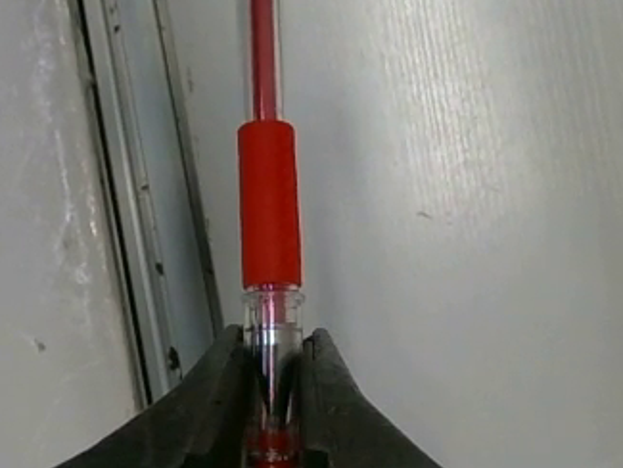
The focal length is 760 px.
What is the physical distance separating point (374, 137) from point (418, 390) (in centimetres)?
12.6

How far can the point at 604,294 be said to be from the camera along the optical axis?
1.160 ft

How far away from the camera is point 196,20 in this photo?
1.290 feet

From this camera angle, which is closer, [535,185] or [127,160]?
[535,185]

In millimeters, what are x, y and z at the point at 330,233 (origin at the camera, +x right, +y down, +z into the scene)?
(9, 0, 375)

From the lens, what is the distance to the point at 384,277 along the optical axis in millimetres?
369

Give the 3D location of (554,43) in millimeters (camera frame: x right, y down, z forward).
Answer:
(117, -92, 365)

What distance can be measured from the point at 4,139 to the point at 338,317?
7.89 inches

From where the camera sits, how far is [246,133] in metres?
0.134

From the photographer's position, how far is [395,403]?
36.5 centimetres

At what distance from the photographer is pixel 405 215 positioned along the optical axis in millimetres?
370

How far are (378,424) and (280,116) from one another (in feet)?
0.206

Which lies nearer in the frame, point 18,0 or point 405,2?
point 405,2

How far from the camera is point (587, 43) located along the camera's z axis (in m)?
0.362

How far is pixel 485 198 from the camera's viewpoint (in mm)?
365

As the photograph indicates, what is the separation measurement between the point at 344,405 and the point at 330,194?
27.9 cm

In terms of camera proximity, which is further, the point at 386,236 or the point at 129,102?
the point at 129,102

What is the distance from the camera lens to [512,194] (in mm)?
363

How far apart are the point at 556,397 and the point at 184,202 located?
0.208 m

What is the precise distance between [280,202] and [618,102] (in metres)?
0.279

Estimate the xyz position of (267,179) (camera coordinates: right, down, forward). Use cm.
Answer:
(-0.8, -0.9, 13.1)
